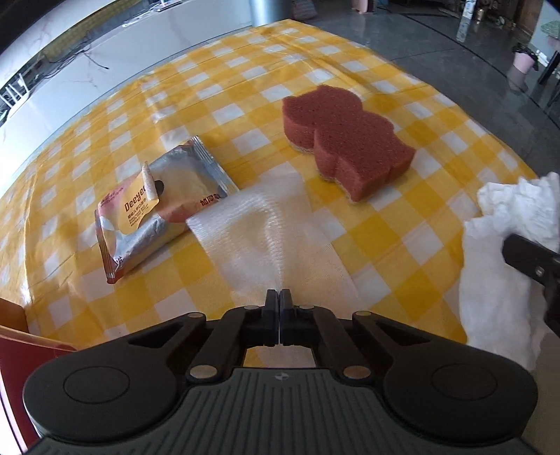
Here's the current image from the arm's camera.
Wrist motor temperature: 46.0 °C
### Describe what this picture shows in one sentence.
A black gripper hovers over a checked table holding a shiny packet, a reddish-brown block with scalloped sides and a thin translucent white item, with a crumpled white item at the right edge.

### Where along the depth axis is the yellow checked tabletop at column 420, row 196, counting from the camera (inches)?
Along the camera's viewing axis, the yellow checked tabletop at column 420, row 196 is 7.5 inches out.

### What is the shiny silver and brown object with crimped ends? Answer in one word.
Packet

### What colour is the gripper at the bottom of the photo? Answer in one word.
Black

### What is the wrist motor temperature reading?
The wrist motor temperature is 46.0 °C.

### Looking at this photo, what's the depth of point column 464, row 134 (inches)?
In camera coordinates, point column 464, row 134 has a depth of 8.6 inches.

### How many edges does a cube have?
Twelve edges

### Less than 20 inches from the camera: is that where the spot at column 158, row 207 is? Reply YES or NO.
YES

